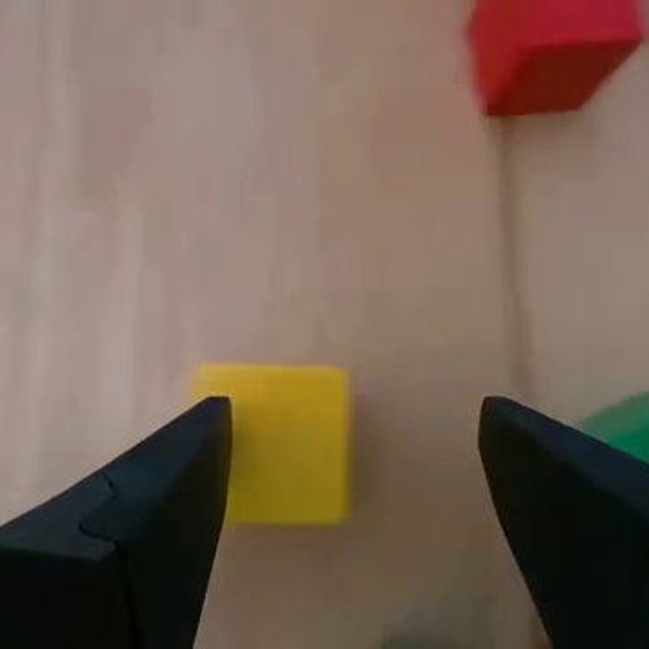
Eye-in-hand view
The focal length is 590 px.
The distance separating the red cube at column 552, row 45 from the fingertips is 4in.
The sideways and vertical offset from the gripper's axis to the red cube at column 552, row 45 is 2in to the right and 3in up.
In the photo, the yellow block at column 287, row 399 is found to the left of the gripper.
